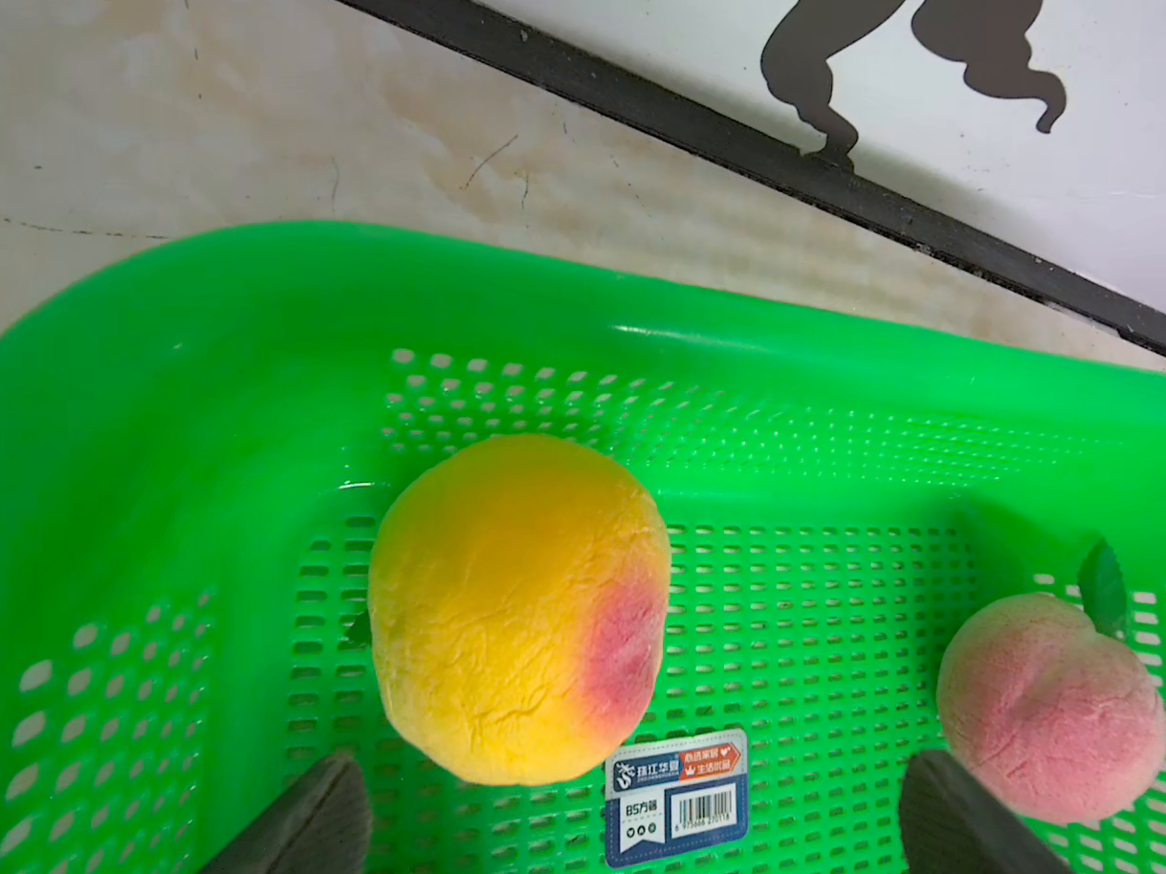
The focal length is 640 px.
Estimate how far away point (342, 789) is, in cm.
9.9
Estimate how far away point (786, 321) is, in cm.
13.8
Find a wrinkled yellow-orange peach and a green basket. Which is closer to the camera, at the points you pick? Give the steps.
Wrinkled yellow-orange peach: pixel (519, 561), depth ≈ 12.9 cm
Green basket: pixel (86, 657), depth ≈ 10.8 cm
Compare the depths: 10.8 < 12.9
Closer to the camera: green basket
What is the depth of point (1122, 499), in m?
0.248
